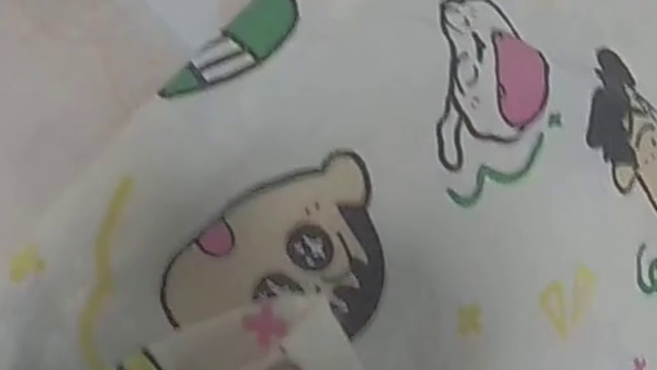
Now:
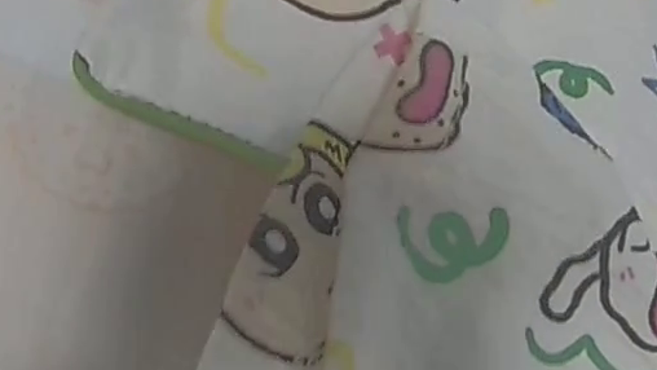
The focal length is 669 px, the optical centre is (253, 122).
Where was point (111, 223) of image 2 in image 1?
out of view
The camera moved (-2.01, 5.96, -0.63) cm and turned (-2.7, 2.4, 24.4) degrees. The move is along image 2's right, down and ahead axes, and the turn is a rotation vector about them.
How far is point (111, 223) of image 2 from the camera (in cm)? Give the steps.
Same point in image 1: out of view, so can't triangulate
Estimated depth ~ 10.7 cm
